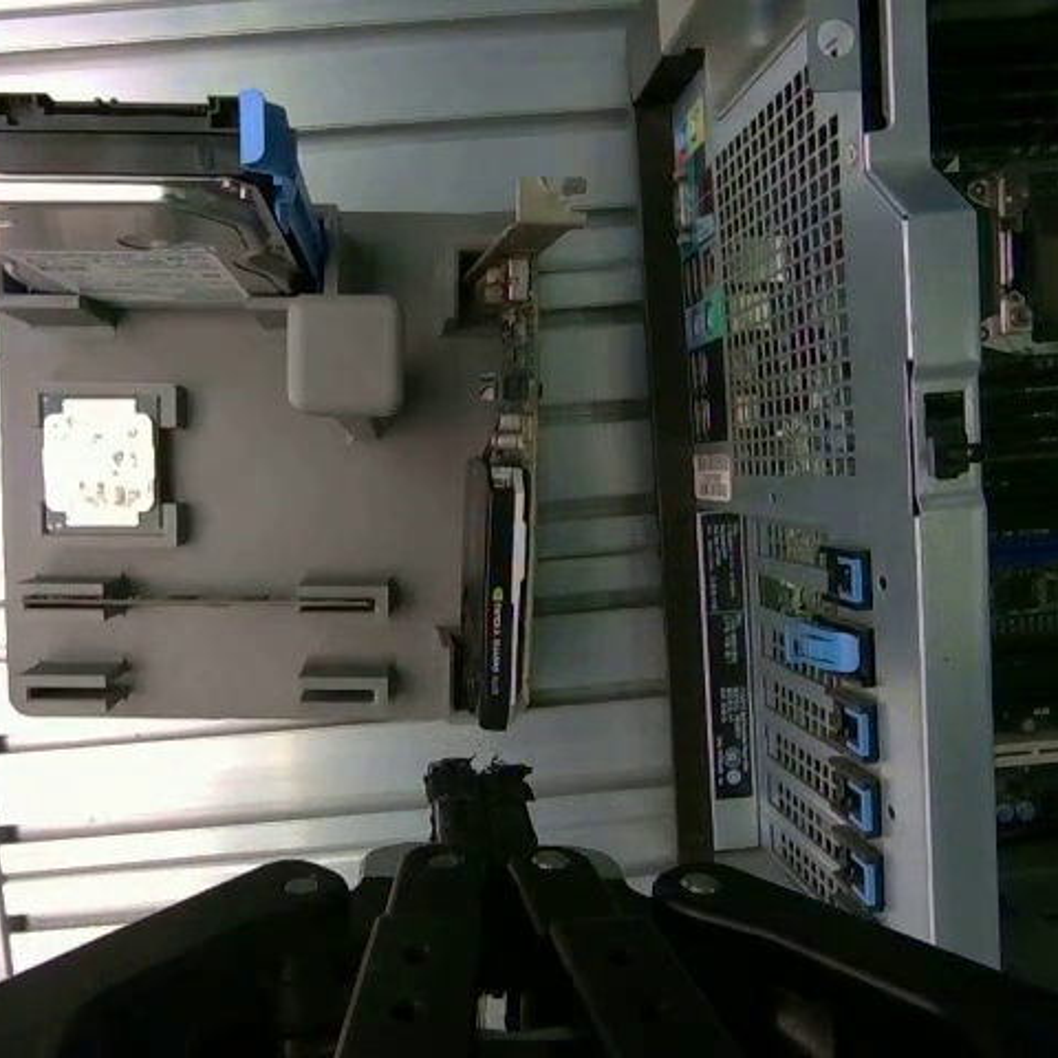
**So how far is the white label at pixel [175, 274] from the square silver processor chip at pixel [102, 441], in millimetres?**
87 millimetres

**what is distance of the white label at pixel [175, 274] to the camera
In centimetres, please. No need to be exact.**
28 centimetres

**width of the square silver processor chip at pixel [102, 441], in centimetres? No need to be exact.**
4 centimetres

